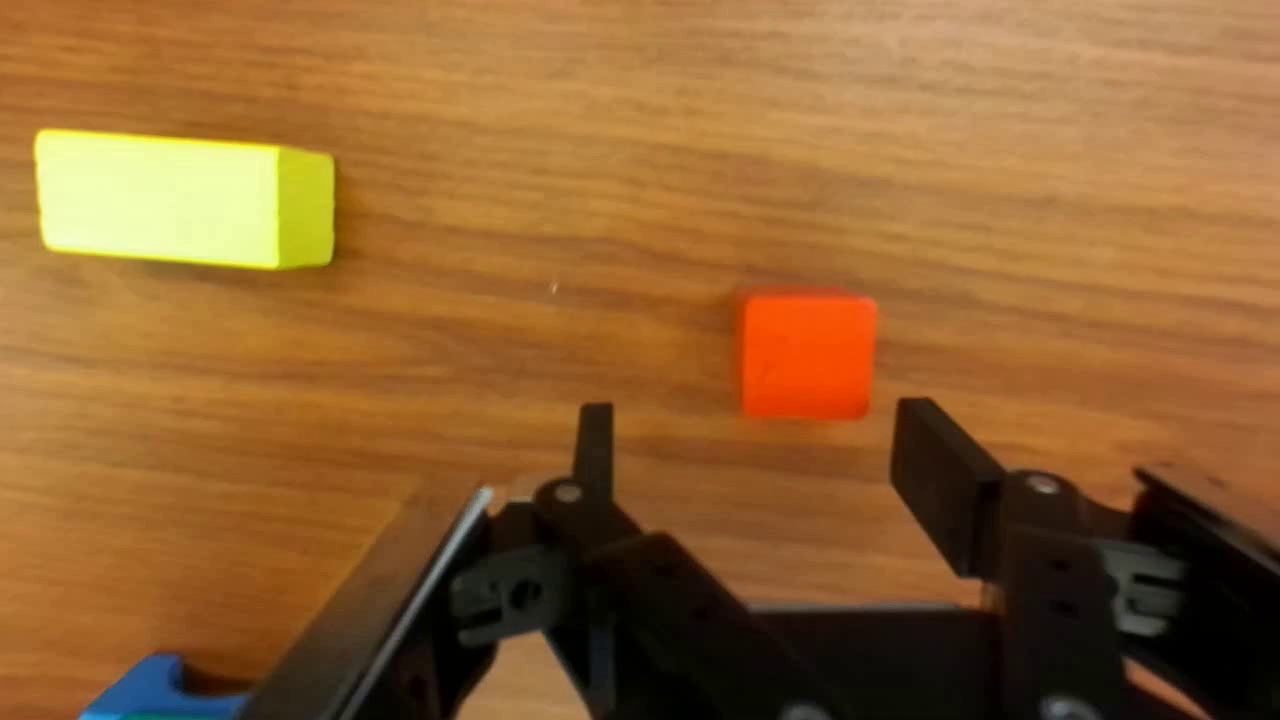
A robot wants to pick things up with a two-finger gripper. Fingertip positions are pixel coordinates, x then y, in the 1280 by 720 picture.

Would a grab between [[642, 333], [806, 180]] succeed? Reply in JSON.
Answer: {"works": false, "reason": "slips"}

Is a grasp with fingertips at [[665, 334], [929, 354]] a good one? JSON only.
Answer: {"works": true}

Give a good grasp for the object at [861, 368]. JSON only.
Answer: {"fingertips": [[695, 340], [897, 344]]}

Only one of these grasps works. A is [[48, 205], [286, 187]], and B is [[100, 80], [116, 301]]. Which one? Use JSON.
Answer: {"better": "B", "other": "finger_hits_object"}

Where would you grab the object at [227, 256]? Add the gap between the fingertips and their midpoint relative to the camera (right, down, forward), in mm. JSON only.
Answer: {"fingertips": [[208, 99], [215, 295]], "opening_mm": 52, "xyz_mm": [-116, -44, 199]}

